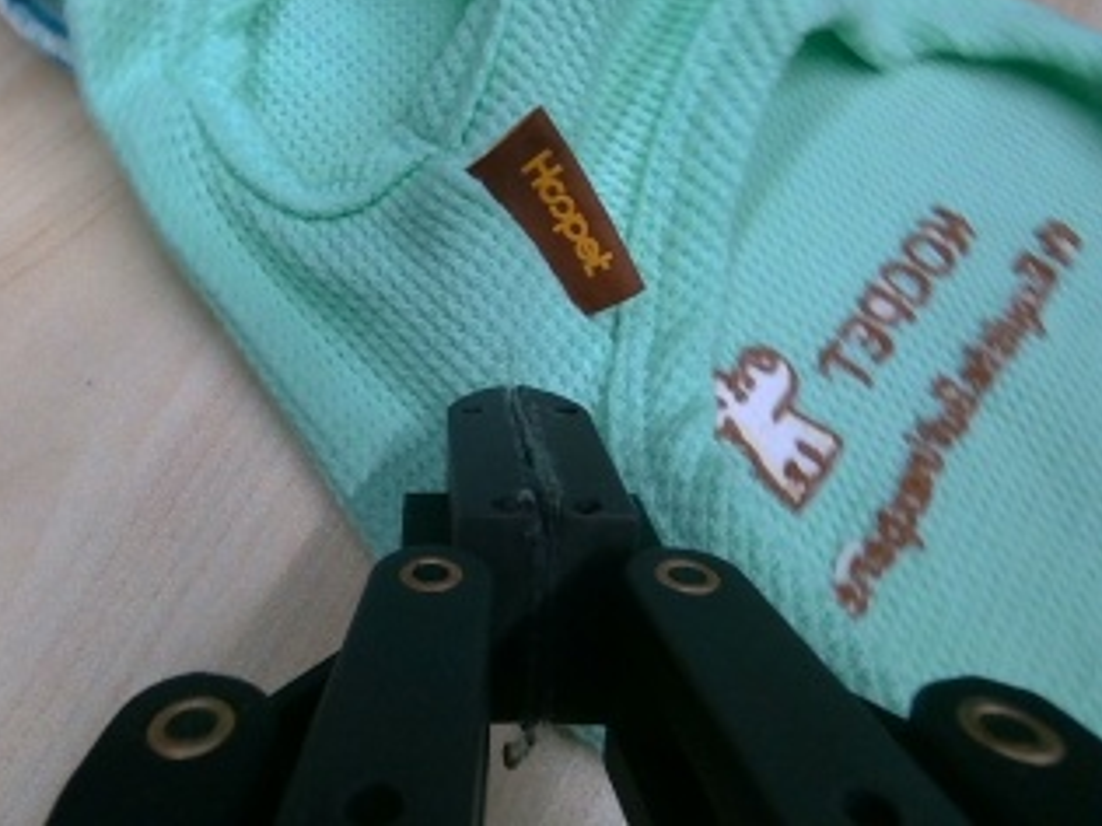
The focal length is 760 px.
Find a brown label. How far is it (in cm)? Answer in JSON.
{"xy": [530, 169], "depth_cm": 10.1}
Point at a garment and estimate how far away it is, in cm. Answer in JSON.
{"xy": [879, 386], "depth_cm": 10.5}
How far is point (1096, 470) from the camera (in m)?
0.108
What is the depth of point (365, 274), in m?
0.099
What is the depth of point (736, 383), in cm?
10.1
